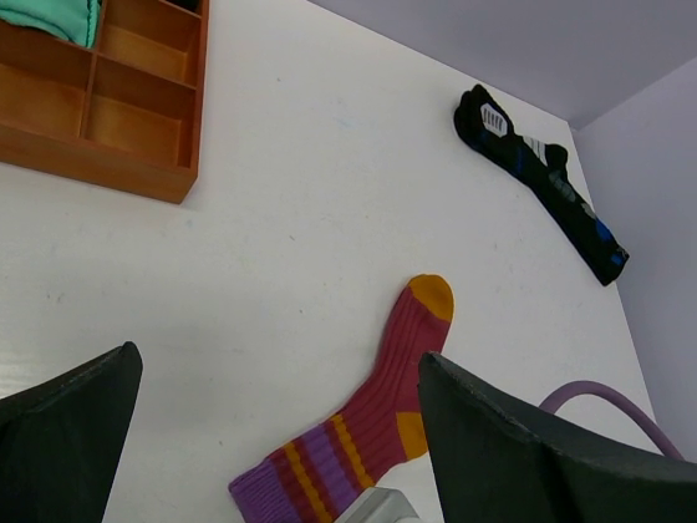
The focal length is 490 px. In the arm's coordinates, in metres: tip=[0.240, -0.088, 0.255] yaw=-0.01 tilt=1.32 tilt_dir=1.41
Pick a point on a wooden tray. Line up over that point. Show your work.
Wooden tray: at (106, 115)
Going straight down, the gripper lands at: (115, 440)
Offset right in the picture ≈ -0.052 m
Offset up in the picture ≈ 0.264 m
Picture right, in the arm's axes = (cos(yaw), sin(yaw)) = (cos(-0.01), sin(-0.01)) = (1.000, -0.010)
Picture up, in the arm's axes = (-sin(yaw), cos(yaw)) = (0.010, 1.000)
Move = offset right · picture right + offset up · picture up = -0.052 · (1.000, -0.010) + 0.264 · (0.010, 1.000) = (-0.049, 0.265) m
Goal = tip + move = (0.240, -0.088) + (-0.049, 0.265) = (0.191, 0.177) m
Length of the move = √((-0.049)² + 0.265²) = 0.269 m
Lined up before the move (within 0.02 m)? 0.269 ≥ 0.02, so no
